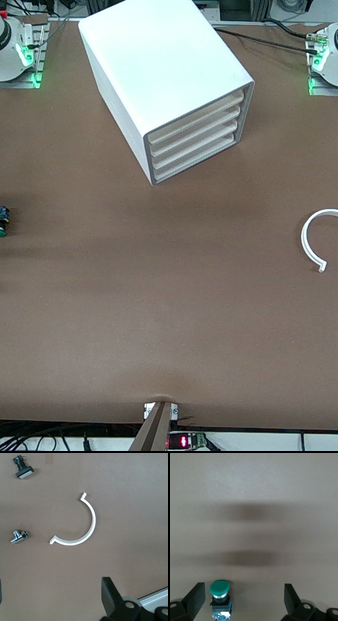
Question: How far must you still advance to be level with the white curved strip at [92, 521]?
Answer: 37.6cm

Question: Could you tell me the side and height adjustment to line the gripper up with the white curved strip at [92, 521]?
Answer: 10.4cm right, 1.5cm up

